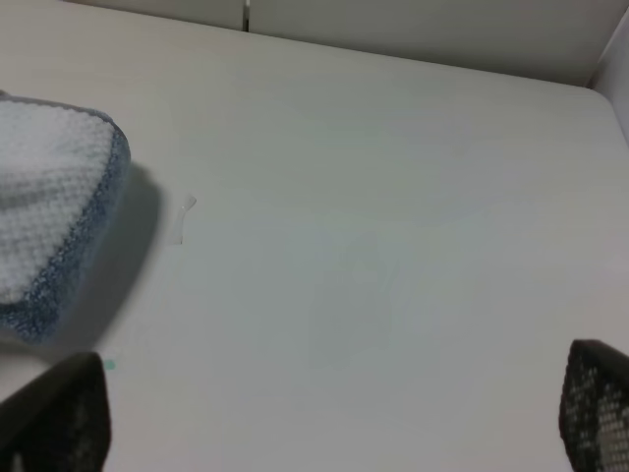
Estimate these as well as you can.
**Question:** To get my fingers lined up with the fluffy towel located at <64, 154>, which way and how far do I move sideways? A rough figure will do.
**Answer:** 6 in to the left

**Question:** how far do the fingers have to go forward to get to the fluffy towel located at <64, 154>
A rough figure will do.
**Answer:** roughly 12 in

